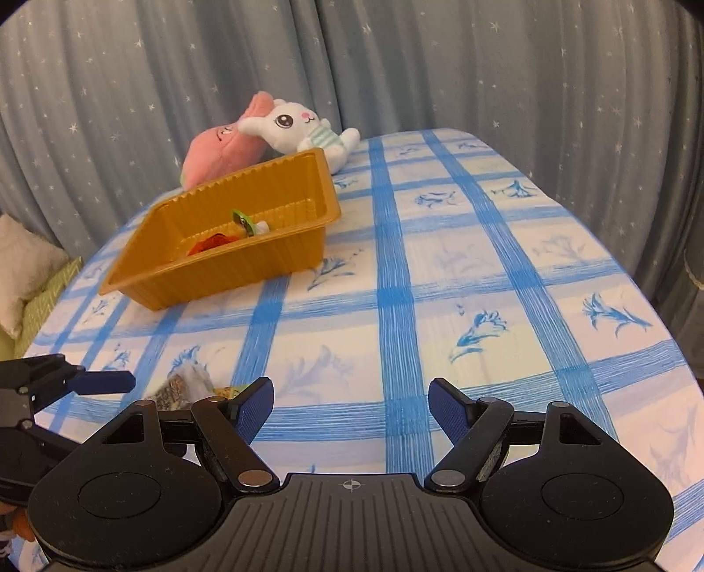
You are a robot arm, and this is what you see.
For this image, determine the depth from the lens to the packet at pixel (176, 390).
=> 18.2 centimetres.
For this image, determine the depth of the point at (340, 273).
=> 31.5 centimetres.
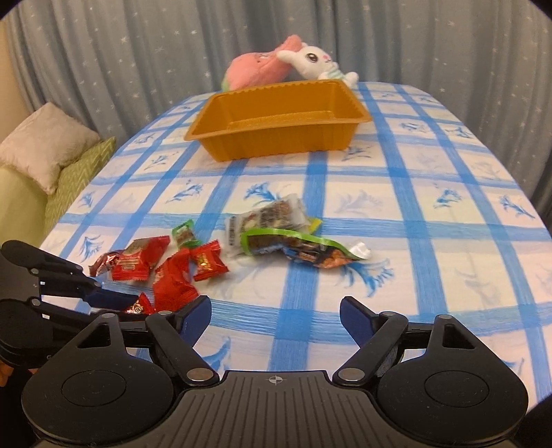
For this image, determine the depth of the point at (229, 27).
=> 63.5 centimetres.
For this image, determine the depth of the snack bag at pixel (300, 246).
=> 22.0 centimetres.
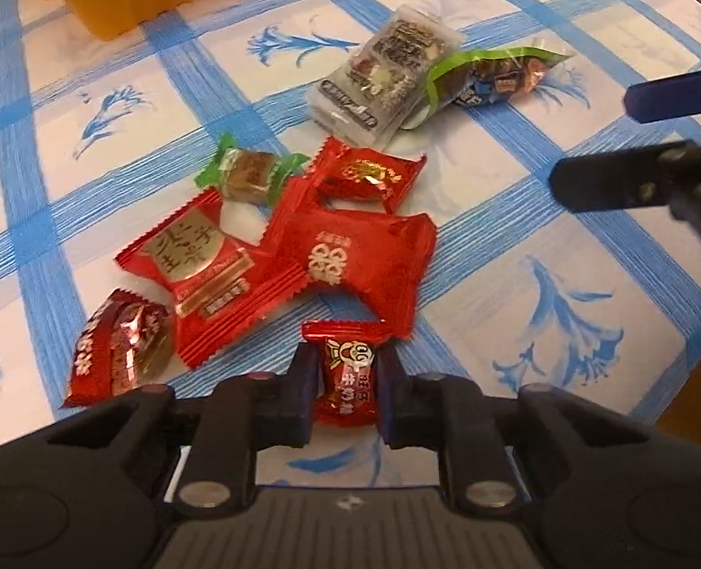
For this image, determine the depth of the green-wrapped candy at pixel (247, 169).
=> 20.2 centimetres.
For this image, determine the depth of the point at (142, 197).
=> 21.1 centimetres.
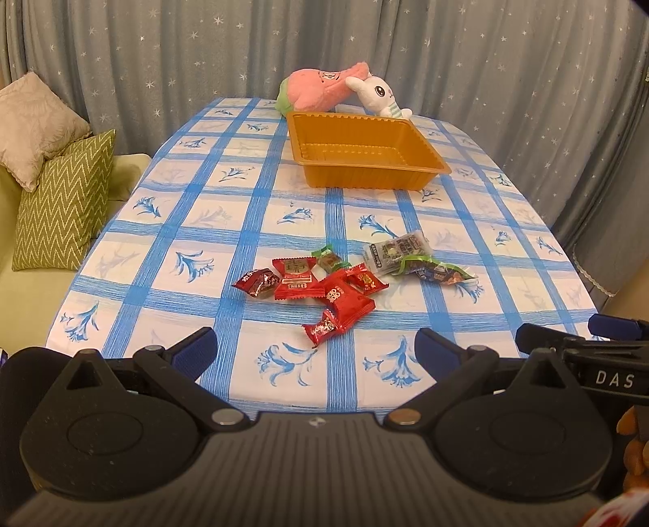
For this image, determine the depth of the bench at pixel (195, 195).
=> 45.2 centimetres.
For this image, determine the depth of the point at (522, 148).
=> 101.5 centimetres.
